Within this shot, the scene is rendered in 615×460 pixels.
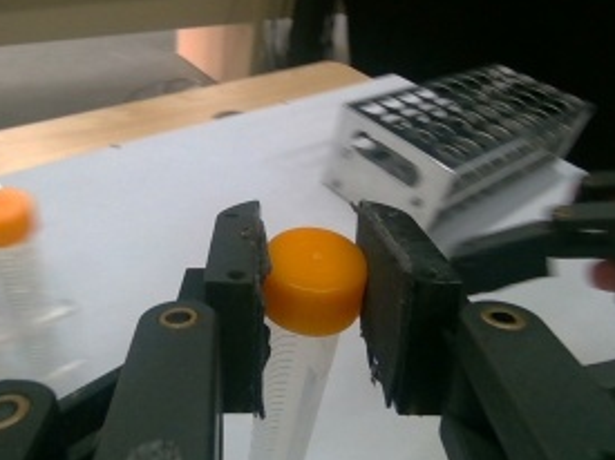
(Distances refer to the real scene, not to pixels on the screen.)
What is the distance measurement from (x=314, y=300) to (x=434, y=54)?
1.351 meters

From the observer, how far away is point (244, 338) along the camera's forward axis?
8.0 cm

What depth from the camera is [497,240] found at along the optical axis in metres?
0.197

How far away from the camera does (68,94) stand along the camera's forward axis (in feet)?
5.991

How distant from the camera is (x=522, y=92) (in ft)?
1.544

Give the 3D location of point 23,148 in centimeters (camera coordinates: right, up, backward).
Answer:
(-25.6, 7.4, -41.4)

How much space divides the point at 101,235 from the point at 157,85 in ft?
6.162

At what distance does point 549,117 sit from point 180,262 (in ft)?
1.098

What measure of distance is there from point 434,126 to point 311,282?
1.017ft

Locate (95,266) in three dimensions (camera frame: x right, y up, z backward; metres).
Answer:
(-0.137, -0.024, -0.300)

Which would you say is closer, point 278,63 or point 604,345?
point 604,345

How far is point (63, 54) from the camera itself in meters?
2.100

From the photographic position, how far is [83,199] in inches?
13.59

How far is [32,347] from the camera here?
7.53 inches

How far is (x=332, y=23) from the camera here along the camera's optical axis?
1545 millimetres

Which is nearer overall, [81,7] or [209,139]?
[209,139]

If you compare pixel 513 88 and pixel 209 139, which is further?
pixel 513 88

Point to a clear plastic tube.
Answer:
[316, 282]
